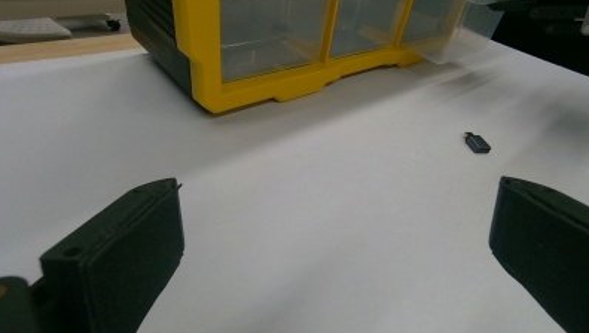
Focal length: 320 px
1. Based on this photo, what's the distance between point x=133, y=263 and point x=499, y=250? (in millimeters)
About 94mm
2. I need to know: is point x=327, y=326 nearer the camera than point x=73, y=118 is? Yes or no?
Yes
3. Based on this photo, what's the distance between the organizer at x=284, y=81 and point x=265, y=295? (in millimeters)
About 187mm
4. Depth of the organizer at x=284, y=81 minus depth of point x=265, y=295? (in millimeters)
About 126mm
5. camera to point x=94, y=272 distance pls
(in millimeters)
About 55mm
6. What is the direct line distance between point x=327, y=326 and point x=255, y=168? (in millimeters)
About 116mm
